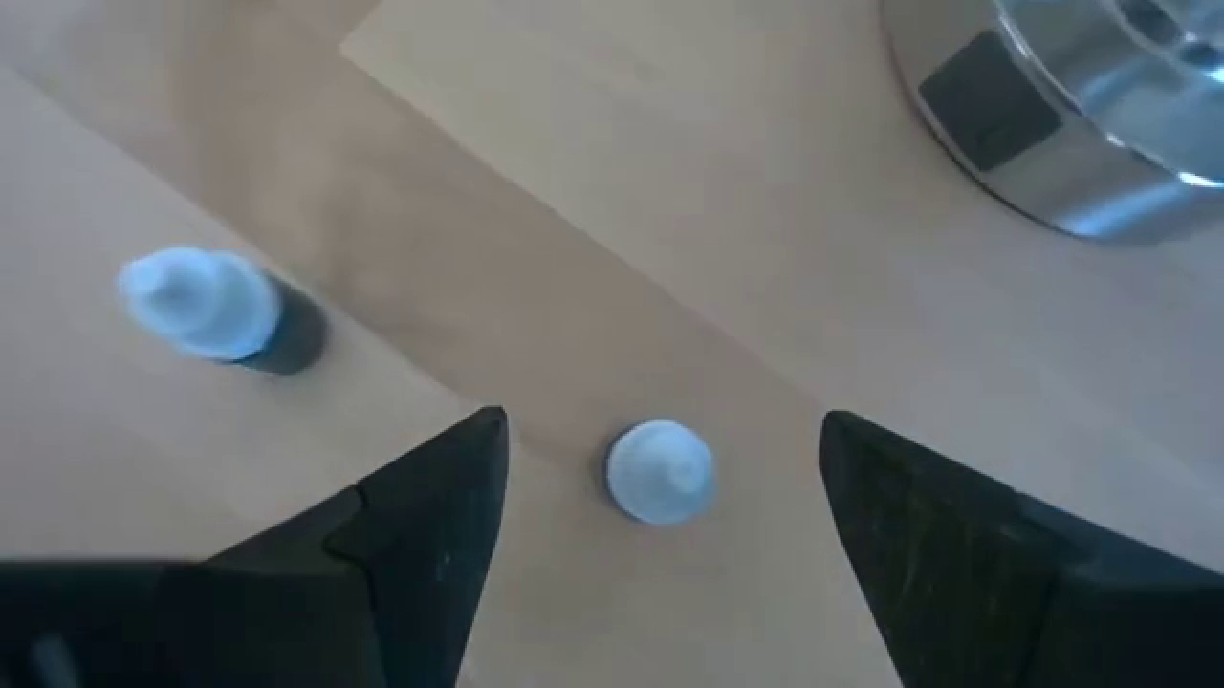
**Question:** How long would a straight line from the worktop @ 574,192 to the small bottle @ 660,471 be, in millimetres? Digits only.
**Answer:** 70

